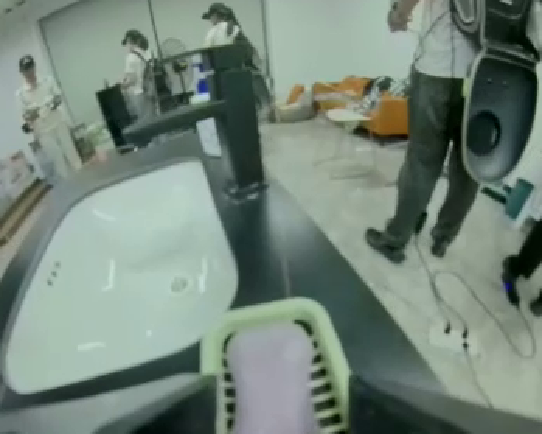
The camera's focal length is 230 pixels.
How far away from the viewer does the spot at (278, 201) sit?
292 mm
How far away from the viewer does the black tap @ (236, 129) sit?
274 mm
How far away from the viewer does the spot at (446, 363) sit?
688 mm
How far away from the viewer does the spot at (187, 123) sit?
242 mm
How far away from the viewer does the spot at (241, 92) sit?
256 mm
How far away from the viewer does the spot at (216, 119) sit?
269 mm
